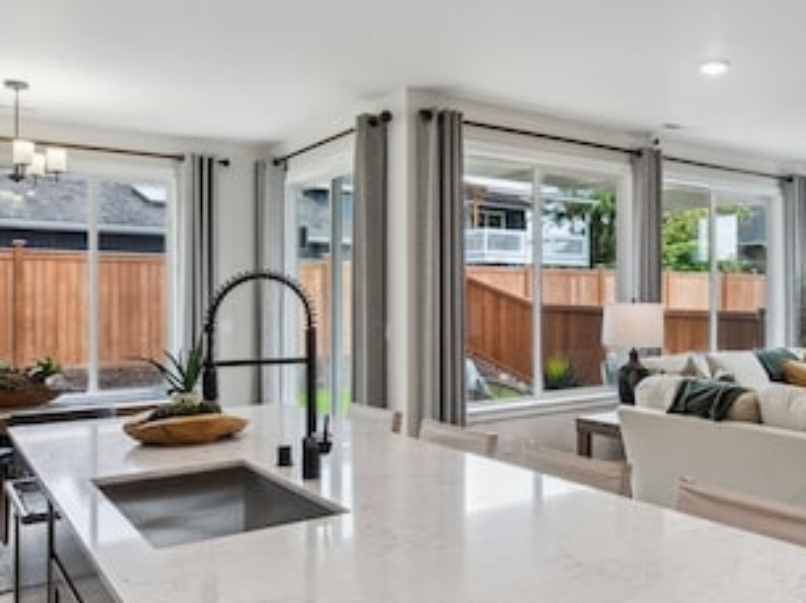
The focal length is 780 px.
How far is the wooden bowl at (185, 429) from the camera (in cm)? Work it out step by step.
Endpoints: (124, 432), (247, 422)
Real size ~ 37.6 cm
Size in the image = sqrt((247 - 124)**2 + (432 - 422)**2) = 123 px
Distance from the camera = focal length * real size / size in the image = 780 * 37.6 / 123 = 238.4 cm
